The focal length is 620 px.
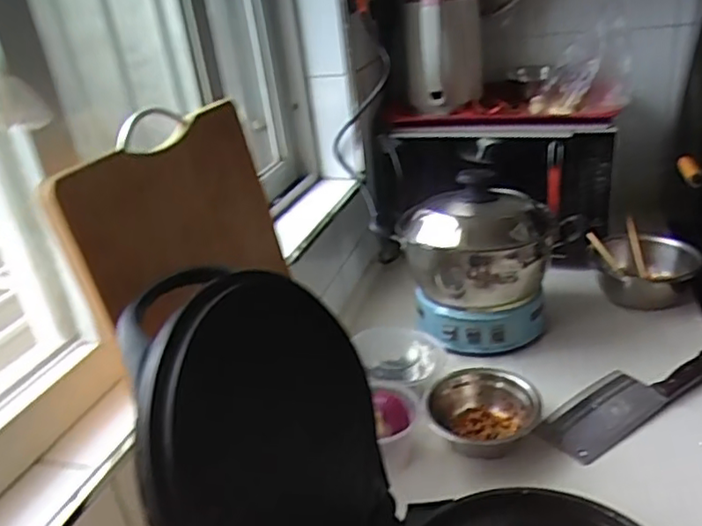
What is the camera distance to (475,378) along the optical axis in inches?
34.09

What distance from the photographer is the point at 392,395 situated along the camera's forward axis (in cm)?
82.3

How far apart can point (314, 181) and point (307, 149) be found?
0.213 feet

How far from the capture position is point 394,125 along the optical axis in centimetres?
123.2

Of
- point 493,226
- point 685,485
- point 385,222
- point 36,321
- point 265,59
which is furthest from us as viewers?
point 265,59

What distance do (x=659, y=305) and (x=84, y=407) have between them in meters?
0.905

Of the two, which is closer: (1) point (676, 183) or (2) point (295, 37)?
(2) point (295, 37)

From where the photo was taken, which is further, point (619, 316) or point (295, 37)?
point (295, 37)

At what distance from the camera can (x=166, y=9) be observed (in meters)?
1.157

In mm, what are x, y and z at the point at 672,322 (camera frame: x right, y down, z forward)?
(543, 100, 1024)

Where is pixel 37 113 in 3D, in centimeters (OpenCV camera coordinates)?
(-25.7, -12.3, 52.8)

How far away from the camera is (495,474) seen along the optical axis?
787 mm

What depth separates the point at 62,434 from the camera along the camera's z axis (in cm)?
57.3

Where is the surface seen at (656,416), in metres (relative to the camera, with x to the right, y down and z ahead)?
(0.410, 0.206, 0.814)

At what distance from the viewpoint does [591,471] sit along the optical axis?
0.755 m

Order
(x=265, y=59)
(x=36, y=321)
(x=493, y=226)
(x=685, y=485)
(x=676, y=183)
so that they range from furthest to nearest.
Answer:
1. (x=676, y=183)
2. (x=265, y=59)
3. (x=493, y=226)
4. (x=685, y=485)
5. (x=36, y=321)

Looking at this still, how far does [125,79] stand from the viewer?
1.357 meters

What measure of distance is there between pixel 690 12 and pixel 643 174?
36.7 cm

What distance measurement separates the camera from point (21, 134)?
531mm

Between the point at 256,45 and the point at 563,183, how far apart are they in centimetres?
62.9

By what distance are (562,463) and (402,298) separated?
0.407m

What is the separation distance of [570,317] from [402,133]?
479mm

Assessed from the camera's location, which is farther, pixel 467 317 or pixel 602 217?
pixel 602 217
